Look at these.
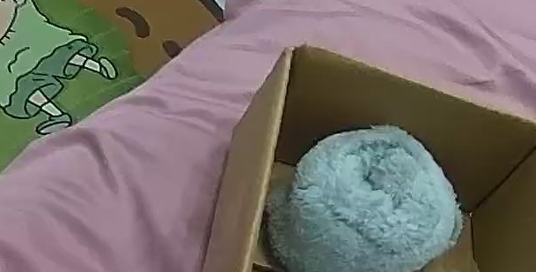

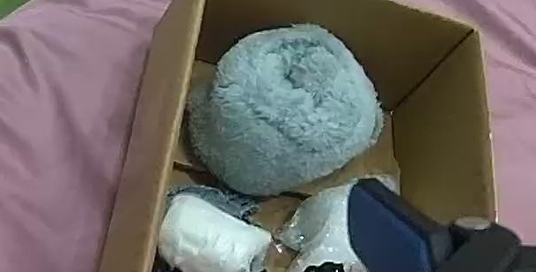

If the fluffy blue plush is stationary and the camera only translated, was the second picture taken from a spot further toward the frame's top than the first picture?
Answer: no
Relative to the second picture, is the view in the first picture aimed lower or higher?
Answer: higher
